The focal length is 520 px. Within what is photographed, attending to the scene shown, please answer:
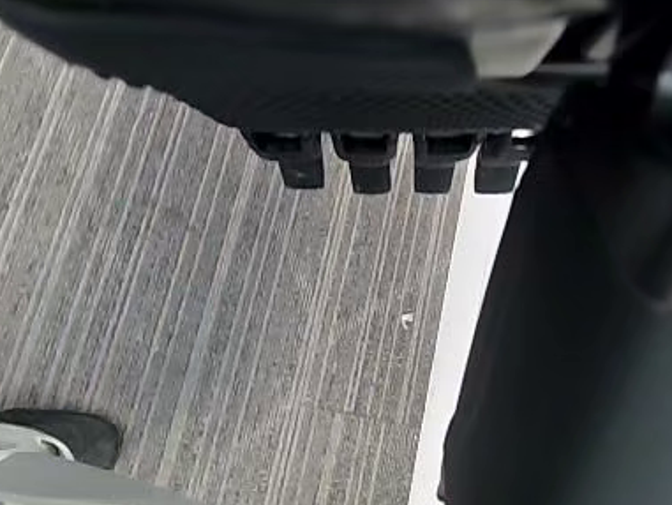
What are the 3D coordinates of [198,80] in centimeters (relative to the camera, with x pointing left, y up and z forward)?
(1.6, 2.0, 6.7)

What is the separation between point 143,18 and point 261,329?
0.57m

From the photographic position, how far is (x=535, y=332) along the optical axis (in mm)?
54

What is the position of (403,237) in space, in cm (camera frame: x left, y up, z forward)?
(-8.8, 2.0, 68.6)

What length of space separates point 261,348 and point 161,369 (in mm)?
105

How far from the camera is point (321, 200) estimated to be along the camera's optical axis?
0.66 metres

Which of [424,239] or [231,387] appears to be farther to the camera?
[424,239]

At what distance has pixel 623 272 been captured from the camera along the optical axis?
0.147ft

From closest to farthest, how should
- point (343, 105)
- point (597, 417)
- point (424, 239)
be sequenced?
point (597, 417) < point (343, 105) < point (424, 239)

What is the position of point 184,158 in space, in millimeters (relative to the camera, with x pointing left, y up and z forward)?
(168, 105, 627)

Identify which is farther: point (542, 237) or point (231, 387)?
point (231, 387)

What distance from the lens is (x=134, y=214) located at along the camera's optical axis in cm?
60.0

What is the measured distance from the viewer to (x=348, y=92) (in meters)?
0.07

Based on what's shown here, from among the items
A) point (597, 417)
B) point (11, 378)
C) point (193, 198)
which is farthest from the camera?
point (193, 198)

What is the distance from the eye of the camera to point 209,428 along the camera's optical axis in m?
0.58

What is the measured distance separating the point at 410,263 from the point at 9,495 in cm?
58.0

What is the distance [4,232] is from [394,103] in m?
0.60

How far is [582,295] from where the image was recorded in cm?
4.9

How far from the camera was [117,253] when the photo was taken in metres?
0.59

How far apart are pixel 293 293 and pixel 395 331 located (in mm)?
137

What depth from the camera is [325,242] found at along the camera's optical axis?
655 mm

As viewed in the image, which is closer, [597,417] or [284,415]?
[597,417]
